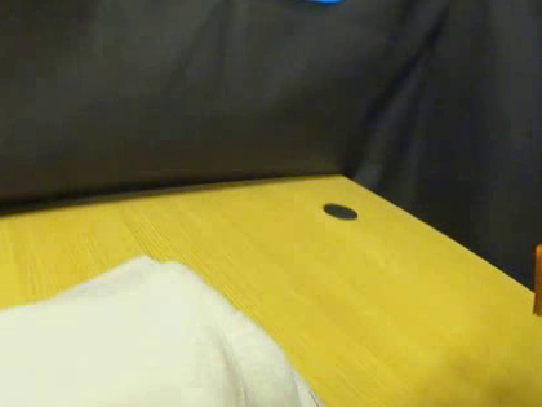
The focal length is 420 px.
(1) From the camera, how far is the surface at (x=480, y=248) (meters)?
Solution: 0.830 m.
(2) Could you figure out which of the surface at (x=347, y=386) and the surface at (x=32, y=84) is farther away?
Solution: The surface at (x=32, y=84).
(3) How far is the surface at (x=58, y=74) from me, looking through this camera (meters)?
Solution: 0.378 m.
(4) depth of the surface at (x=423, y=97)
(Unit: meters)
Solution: 0.841 m.
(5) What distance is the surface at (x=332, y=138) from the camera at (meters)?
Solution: 0.703 m.
